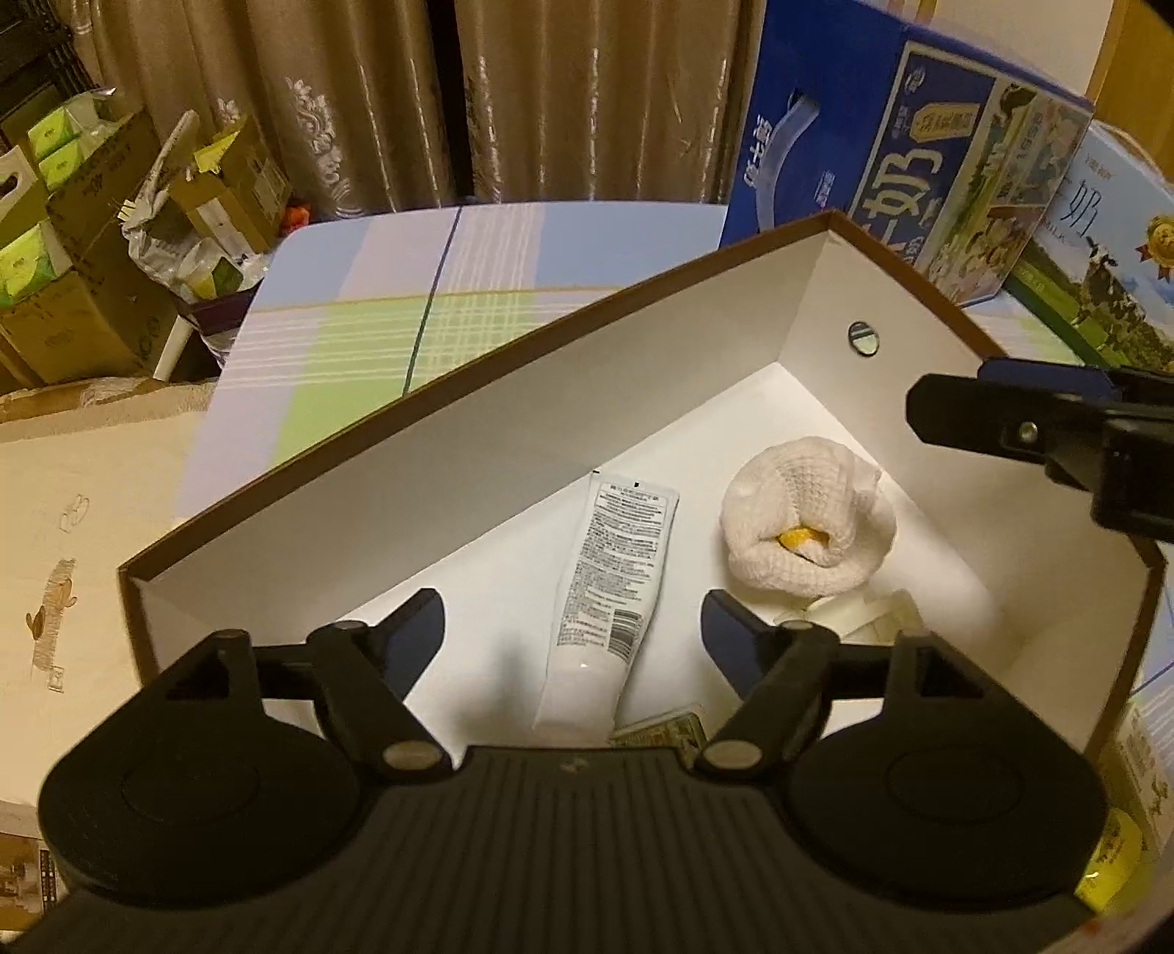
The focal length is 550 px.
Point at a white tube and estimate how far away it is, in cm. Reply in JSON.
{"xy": [609, 584], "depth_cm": 23.2}
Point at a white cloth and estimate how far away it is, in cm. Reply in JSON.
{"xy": [813, 481], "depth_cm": 20.7}
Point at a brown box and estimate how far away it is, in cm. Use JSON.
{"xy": [234, 207], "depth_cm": 64.7}
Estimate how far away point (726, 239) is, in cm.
33.8
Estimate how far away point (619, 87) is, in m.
1.047
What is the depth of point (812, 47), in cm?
18.8
